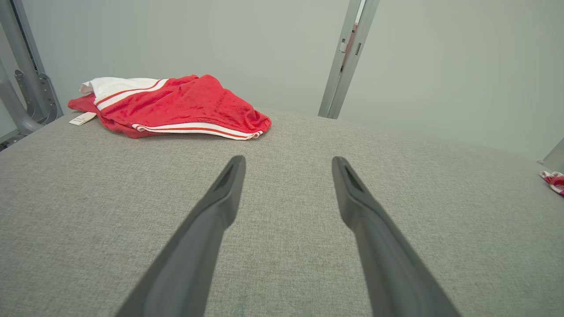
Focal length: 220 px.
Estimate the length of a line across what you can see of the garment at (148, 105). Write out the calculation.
Actual span ≈ 30.8 cm
Edge pixels: (68, 104), (253, 107)
Apparent span = √((253 - 68)² + (107 - 104)²) = 185 px
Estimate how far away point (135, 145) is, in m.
0.278
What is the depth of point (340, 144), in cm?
36.2
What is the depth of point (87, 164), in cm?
24.0
